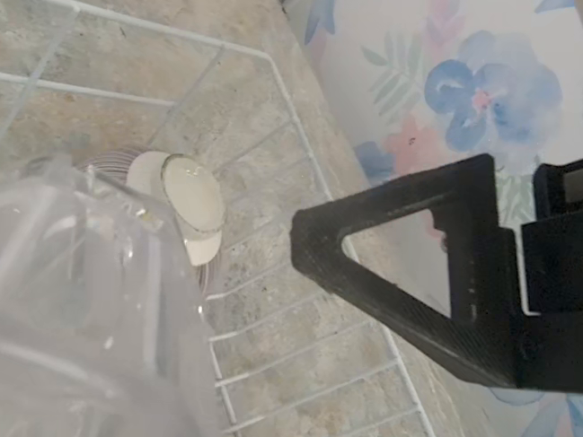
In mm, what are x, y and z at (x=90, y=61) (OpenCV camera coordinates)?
(-159, -115, 447)

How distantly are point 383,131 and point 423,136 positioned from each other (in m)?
0.054

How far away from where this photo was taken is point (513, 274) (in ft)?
0.661

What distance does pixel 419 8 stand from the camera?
29.96 inches

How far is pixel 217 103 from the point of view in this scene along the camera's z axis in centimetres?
55.4

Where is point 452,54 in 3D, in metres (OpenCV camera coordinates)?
(0.190, -0.188, 0.746)

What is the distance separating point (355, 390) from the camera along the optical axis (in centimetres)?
52.6

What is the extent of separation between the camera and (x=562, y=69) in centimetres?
68.5

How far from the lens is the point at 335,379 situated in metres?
0.512

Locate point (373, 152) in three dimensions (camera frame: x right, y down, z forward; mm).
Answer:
(103, -84, 814)

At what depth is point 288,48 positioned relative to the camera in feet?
2.372

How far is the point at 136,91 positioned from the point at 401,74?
1.362 ft

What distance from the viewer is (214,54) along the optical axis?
587mm

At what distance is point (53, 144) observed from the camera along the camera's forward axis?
38.4cm
